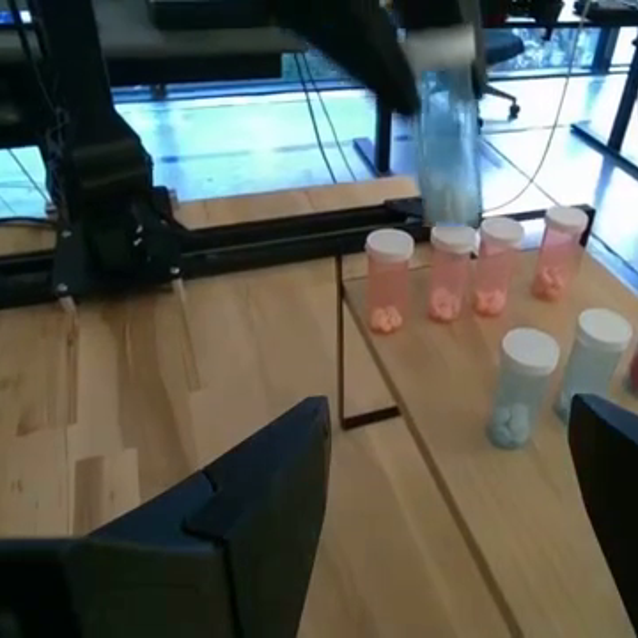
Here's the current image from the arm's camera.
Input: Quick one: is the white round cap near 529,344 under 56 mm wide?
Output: yes
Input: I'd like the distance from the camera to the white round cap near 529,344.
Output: 10.6 in
